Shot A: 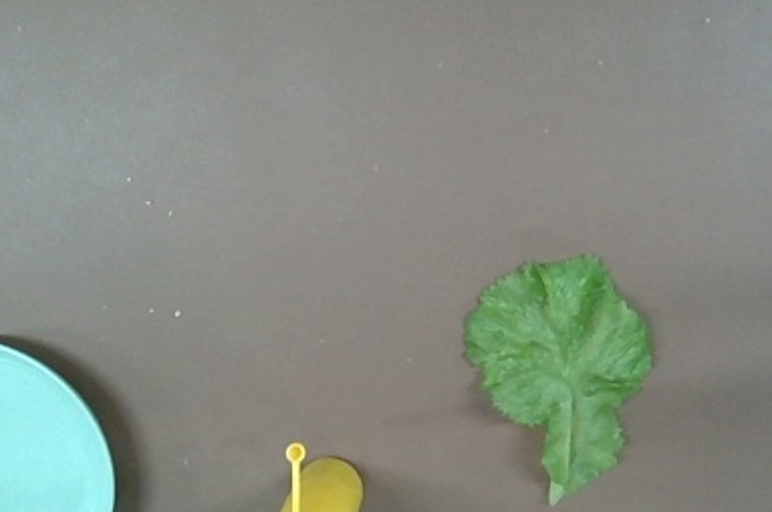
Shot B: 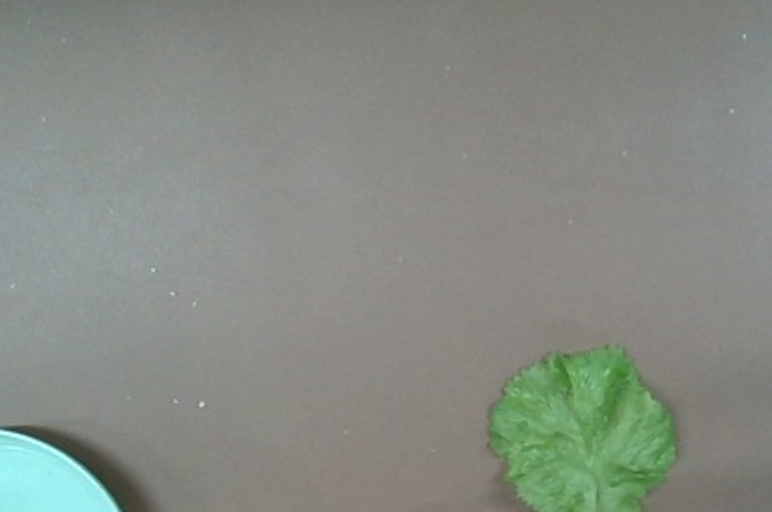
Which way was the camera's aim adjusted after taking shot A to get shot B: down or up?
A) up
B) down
A
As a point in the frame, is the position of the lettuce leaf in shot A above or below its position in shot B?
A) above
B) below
A
